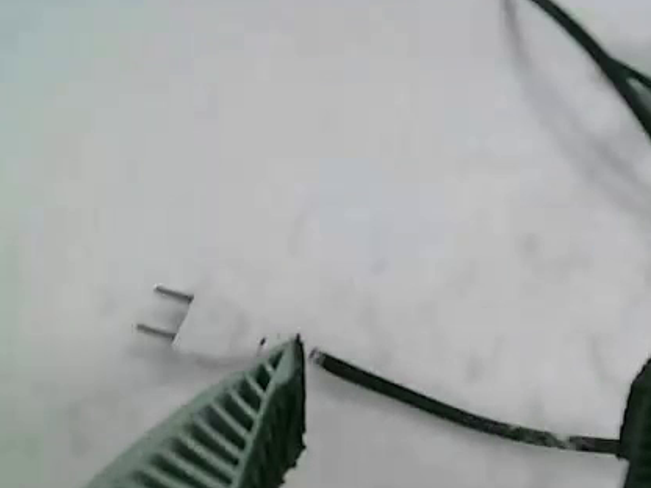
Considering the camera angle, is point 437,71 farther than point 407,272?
Yes

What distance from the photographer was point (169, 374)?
0.635ft

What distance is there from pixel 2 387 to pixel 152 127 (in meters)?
0.088

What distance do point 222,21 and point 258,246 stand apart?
0.274 feet

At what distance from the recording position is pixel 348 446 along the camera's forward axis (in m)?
0.183

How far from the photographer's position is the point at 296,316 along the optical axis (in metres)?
0.198

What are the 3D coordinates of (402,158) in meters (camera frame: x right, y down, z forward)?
(0.024, -0.026, 0.216)

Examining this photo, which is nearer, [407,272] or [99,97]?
[407,272]

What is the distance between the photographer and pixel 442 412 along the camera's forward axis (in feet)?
0.599

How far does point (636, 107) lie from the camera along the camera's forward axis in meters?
0.213

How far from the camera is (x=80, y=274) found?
0.680ft

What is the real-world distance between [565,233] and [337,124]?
0.249 ft

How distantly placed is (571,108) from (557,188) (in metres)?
0.028

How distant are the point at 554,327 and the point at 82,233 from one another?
138 millimetres

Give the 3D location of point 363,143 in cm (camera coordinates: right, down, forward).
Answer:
(1.2, -3.1, 21.9)

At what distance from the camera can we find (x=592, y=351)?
0.190 m

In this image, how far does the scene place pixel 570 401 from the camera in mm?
185

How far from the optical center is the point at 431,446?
18.2 cm

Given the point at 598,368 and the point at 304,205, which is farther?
the point at 304,205

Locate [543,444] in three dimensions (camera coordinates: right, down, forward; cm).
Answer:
(5.5, 5.0, 18.1)

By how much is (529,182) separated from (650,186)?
1.34 inches
